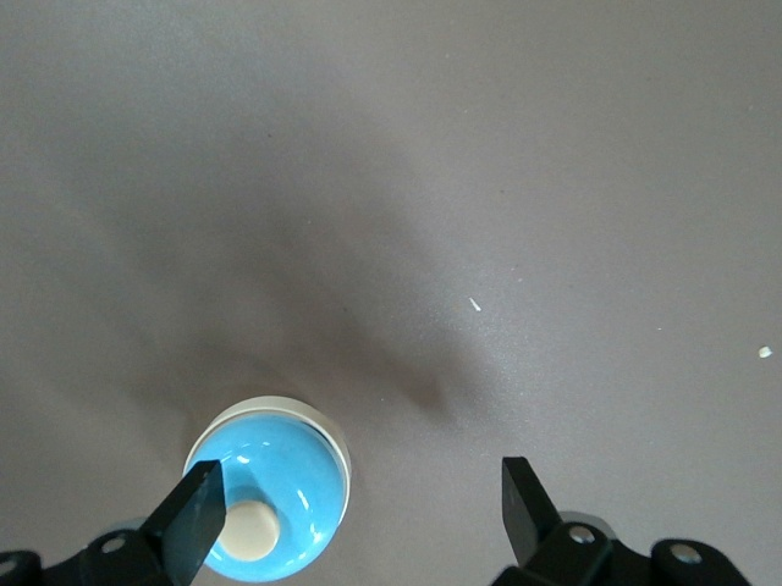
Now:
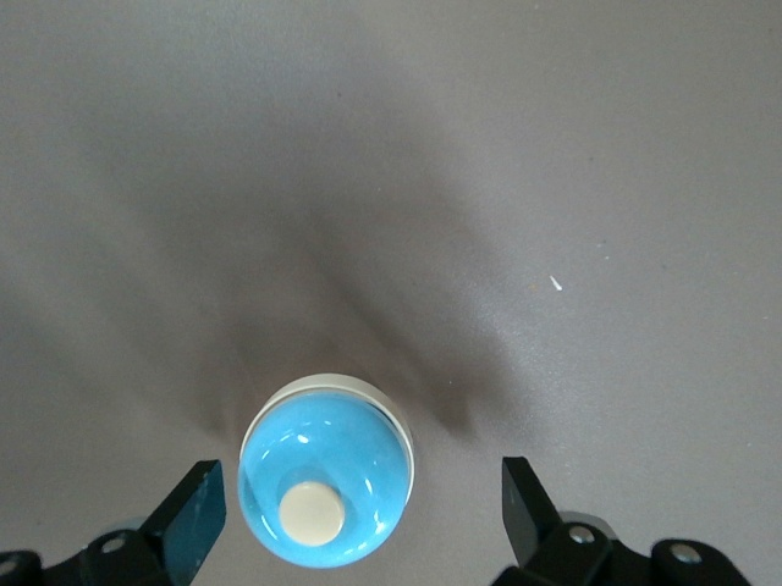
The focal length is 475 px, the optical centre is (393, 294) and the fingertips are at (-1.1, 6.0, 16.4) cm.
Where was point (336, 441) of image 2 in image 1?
[273, 461]
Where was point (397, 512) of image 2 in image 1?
[334, 521]
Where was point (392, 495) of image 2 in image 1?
[327, 507]
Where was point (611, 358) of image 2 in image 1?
[529, 370]
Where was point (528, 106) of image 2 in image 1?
[444, 144]
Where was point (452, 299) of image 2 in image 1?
[387, 319]
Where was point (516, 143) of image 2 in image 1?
[435, 177]
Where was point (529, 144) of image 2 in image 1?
[447, 178]
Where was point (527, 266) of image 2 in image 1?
[449, 289]
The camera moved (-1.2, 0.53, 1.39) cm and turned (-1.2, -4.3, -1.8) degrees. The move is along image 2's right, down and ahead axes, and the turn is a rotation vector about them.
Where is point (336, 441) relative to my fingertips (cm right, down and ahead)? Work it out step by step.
In image 1: (273, 461)
Lens distortion: small
With the camera's turn undone = (273, 461) rotated by (1.2, 4.3, 1.8) degrees = (306, 444)
Parallax in x = 306 - 336 = -30 px
Pixels from centre = 306 - 393 = -87 px
Depth = (focal length · move right - pixels from centre · move ahead) / parallax = (475 · (-1.2) - (-87) · 1.39) / (-30) = (-570 - (-120.93)) / (-30) = -449.07 / (-30) = 15.0 cm
Right of the camera = (x - centre x) · depth / focal length = (336 - 393) · 15.0 / 475 = -1.8 cm
Down from the camera = (y - centre y) · depth / focal length = (441 - 294) · 15.0 / 475 = 4.6 cm
Offset = (right, down, depth) - fingertips = (-1.8, 4.6, 15.0) - (-1.1, 6.0, 16.4) = (-0.7, -1.4, -1.4) cm
Between the fingers? maybe
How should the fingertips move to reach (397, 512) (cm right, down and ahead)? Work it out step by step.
In image 1: (334, 521)
Lens distortion: small
With the camera's turn undone = (334, 521) rotated by (1.2, 4.3, 1.8) degrees = (364, 506)
Parallax in x = 364 - 397 = -33 px
Pixels from centre = 364 - 393 = -29 px
Depth = (focal length · move right - pixels from centre · move ahead) / parallax = (475 · (-1.2) - (-29) · 1.39) / (-33) = (-570 - (-40.31)) / (-33) = -529.69 / (-33) = 16.1 cm
Right of the camera = (x - centre x) · depth / focal length = (397 - 393) · 16.1 / 475 = 0.1 cm
Down from the camera = (y - centre y) · depth / focal length = (512 - 294) · 16.1 / 475 = 7.4 cm
Offset = (right, down, depth) - fingertips = (0.1, 7.4, 16.1) - (-1.1, 6.0, 16.4) = (1.2, 1.4, -0.3) cm
Between the fingers? maybe
